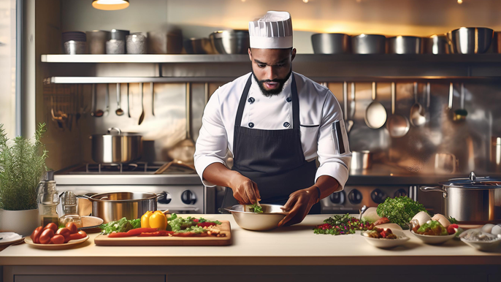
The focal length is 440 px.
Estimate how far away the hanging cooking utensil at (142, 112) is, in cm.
364.4
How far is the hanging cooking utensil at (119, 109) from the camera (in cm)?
367.0
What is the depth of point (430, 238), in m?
1.469
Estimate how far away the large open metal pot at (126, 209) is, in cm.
167.2
